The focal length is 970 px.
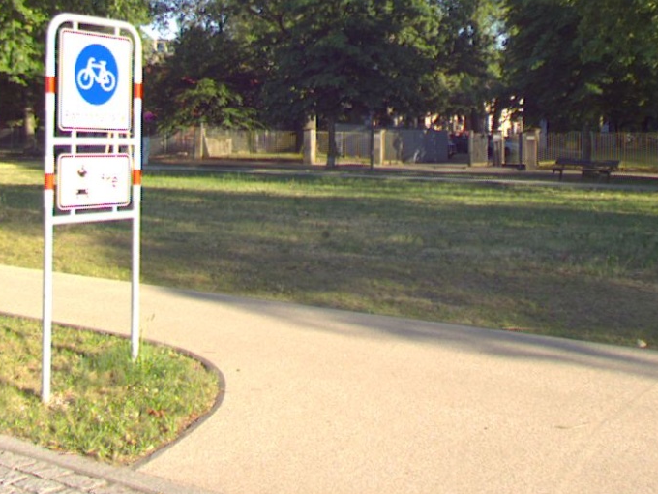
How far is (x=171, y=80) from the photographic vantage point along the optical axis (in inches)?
2609

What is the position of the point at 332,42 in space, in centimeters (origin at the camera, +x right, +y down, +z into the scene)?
(11, -707, 3389)

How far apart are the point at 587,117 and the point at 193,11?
34.5 meters

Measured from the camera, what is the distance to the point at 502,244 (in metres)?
13.4

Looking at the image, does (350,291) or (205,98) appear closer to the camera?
(350,291)

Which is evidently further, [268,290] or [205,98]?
[205,98]

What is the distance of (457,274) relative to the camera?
10348mm

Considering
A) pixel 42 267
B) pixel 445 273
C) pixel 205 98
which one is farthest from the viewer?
pixel 205 98

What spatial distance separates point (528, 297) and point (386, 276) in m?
1.73

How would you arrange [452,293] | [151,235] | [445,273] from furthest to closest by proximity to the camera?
[151,235], [445,273], [452,293]

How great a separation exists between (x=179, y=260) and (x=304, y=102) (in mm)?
24766

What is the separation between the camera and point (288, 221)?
1831cm

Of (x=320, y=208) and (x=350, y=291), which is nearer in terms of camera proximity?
(x=350, y=291)

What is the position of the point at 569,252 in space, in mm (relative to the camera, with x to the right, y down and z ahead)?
(2955, 37, 12183)

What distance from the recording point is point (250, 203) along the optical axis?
23596 mm

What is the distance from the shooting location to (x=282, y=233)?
1510cm

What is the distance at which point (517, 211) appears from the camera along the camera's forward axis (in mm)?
21310

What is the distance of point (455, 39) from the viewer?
2333 inches

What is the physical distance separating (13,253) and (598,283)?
23.0ft

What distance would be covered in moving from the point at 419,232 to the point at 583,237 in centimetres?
257

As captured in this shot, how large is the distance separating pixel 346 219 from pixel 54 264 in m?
8.27

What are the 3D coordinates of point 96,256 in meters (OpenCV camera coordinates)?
(-2.83, 0.11, 11.69)

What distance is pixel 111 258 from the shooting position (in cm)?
1147
